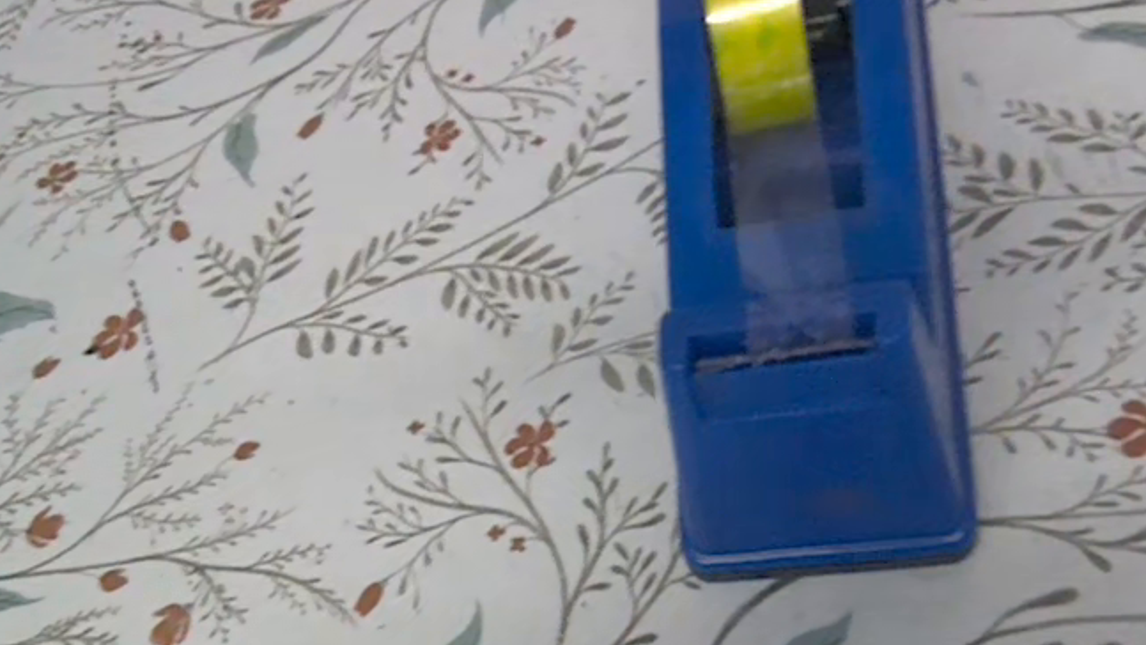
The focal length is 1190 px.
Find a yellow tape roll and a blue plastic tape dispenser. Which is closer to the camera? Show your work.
Yellow tape roll: pixel (753, 11), depth ≈ 23.3 cm
Blue plastic tape dispenser: pixel (813, 337), depth ≈ 20.2 cm
Compare the depths: 20.2 < 23.3
Answer: blue plastic tape dispenser
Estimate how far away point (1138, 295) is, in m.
0.267
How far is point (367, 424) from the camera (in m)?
0.307
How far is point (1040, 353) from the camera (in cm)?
26.6
